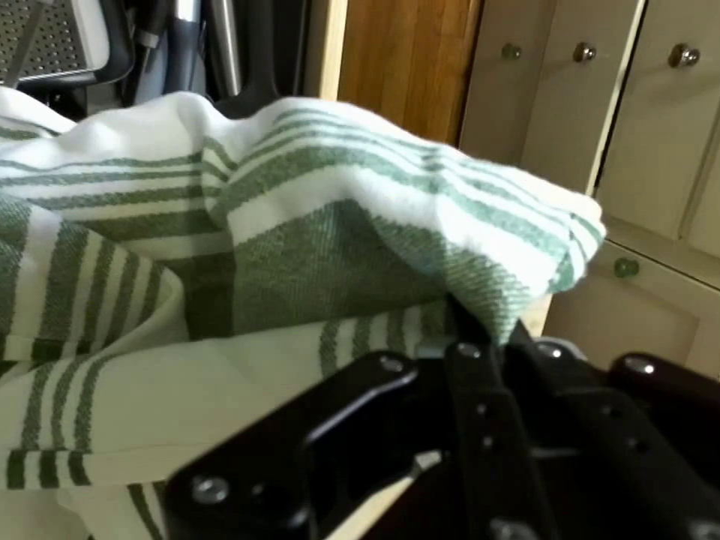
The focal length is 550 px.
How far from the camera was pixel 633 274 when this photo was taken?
0.793m

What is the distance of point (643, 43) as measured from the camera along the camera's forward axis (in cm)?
76.9

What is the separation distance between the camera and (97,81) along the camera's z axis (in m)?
0.344

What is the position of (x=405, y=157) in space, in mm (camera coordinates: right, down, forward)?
(13, -33, 160)

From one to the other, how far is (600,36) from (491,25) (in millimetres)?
321

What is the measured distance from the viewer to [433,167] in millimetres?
157

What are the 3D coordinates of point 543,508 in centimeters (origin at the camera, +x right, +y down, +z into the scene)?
(2.4, 3.2, 7.2)

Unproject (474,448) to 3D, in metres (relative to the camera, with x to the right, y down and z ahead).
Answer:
(0.018, 0.028, 0.087)

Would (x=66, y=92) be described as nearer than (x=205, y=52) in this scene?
Yes

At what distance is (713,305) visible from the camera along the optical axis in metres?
0.682

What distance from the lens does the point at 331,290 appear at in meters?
0.162

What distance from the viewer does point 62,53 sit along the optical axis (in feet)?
1.089

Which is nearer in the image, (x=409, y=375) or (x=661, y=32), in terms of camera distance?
(x=409, y=375)

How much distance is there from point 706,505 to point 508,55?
3.641 ft

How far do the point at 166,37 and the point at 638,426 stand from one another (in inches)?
13.86

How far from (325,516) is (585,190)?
872 mm

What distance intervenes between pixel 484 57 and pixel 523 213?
110.0 centimetres

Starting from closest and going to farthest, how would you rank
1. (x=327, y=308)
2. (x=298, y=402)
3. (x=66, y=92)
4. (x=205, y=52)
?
(x=298, y=402)
(x=327, y=308)
(x=66, y=92)
(x=205, y=52)

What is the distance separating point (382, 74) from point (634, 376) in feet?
3.719

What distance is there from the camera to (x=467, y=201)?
15.2 centimetres

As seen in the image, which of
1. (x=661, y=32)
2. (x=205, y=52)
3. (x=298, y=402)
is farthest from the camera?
(x=661, y=32)

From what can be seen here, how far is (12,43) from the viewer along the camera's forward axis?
1.103 ft

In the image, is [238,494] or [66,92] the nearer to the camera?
[238,494]
